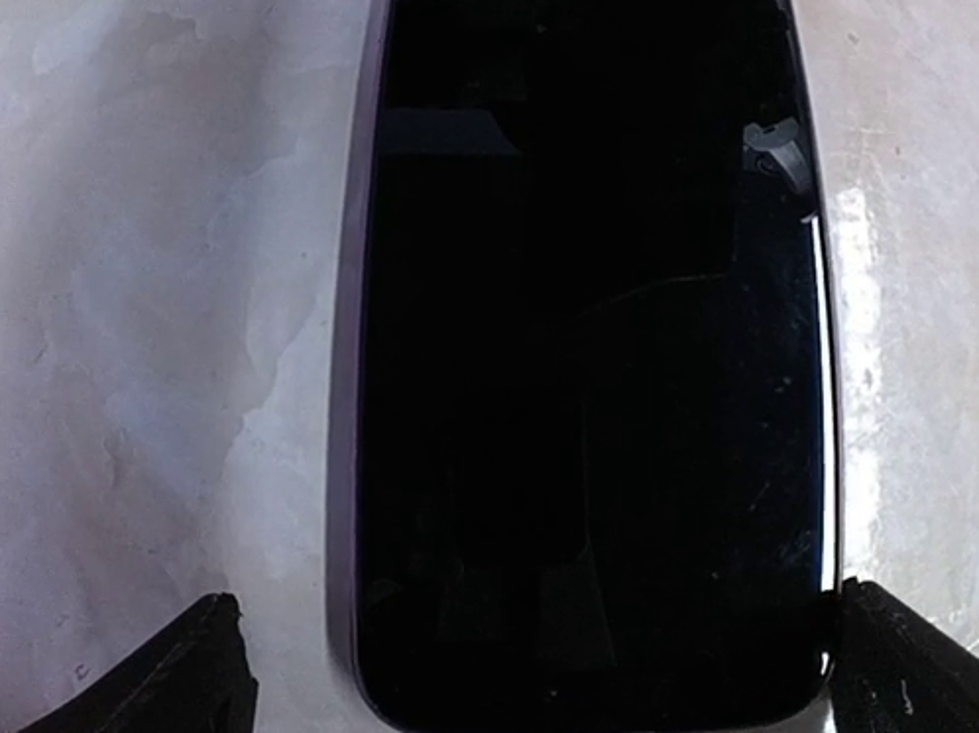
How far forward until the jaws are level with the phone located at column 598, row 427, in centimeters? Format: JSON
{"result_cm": 1.6}

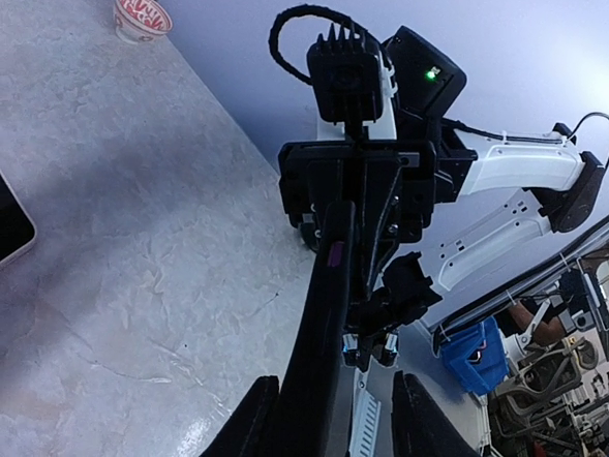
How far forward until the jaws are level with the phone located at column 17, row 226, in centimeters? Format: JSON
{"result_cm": 12.8}

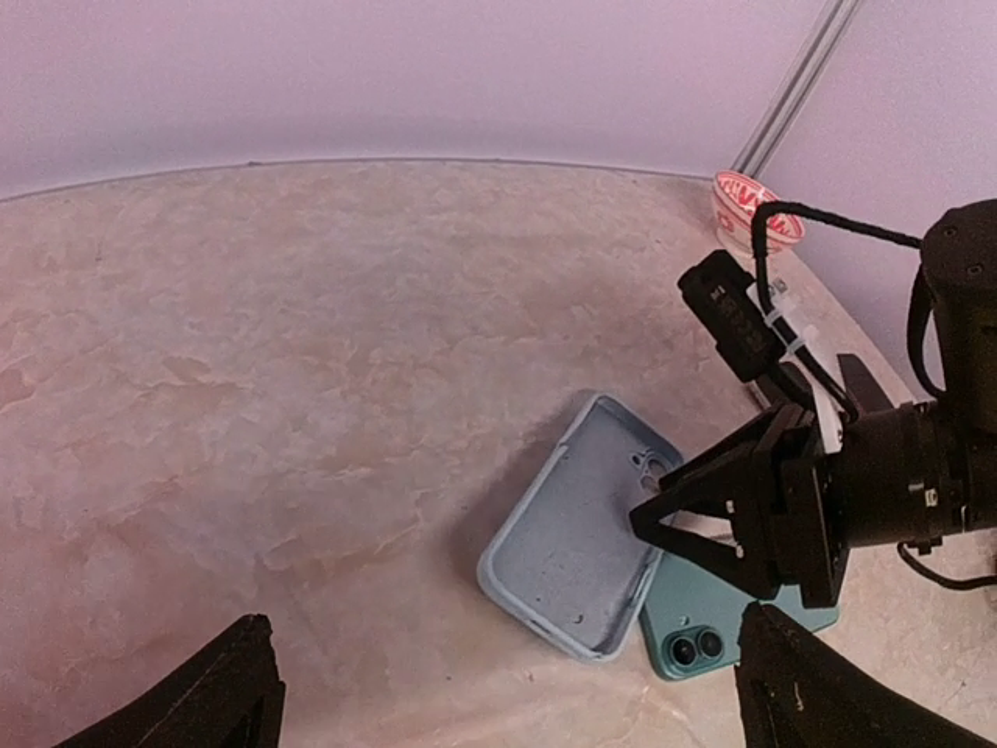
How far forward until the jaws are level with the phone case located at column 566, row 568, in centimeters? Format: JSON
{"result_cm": 12.9}

